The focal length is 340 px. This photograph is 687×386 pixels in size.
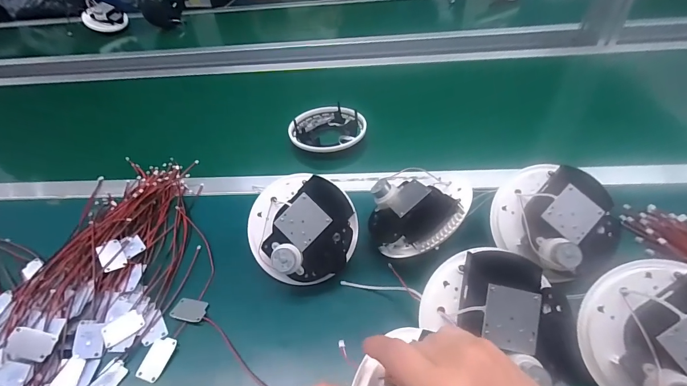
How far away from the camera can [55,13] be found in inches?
53.66

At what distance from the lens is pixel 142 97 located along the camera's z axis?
1.07m

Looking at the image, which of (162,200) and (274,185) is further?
(162,200)

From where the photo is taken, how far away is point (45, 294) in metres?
0.37

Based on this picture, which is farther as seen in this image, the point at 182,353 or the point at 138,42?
the point at 138,42

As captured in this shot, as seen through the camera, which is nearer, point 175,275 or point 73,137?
point 175,275

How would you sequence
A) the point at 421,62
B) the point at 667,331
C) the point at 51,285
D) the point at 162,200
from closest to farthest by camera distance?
the point at 667,331 < the point at 51,285 < the point at 162,200 < the point at 421,62

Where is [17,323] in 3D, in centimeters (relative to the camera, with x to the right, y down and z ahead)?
(-33.5, 13.4, 34.9)

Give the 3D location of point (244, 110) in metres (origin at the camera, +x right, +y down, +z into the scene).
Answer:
(-0.335, -0.281, 1.152)

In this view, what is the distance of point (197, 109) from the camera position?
1085mm

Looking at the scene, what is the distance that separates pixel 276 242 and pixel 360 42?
96.0cm

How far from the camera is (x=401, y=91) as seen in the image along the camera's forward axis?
1193 millimetres

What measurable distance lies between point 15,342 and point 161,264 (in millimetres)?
143

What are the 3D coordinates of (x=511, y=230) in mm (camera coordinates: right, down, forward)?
(184, 41, 371)

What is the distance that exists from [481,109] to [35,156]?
67.28 inches

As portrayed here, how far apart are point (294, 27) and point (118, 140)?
0.95m

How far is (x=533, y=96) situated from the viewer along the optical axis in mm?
997

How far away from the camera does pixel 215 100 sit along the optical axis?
109.7cm

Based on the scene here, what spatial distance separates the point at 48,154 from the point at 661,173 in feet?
6.19

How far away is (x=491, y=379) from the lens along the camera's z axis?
16.2 cm

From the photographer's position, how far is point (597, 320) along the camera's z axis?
0.29 metres

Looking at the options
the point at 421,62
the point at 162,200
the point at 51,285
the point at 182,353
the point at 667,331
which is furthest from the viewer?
the point at 421,62

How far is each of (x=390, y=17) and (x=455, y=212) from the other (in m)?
1.48
